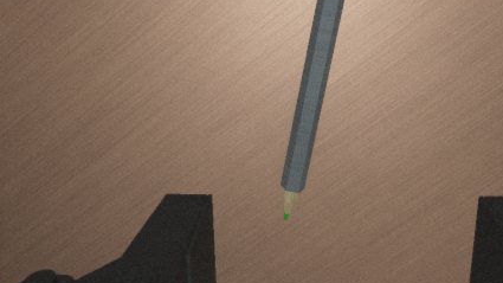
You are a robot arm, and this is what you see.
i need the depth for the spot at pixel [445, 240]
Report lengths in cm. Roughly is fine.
23 cm.
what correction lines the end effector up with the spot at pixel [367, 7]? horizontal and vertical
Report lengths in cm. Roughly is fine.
2 cm to the right, then 4 cm up.
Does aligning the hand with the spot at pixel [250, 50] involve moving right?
No.
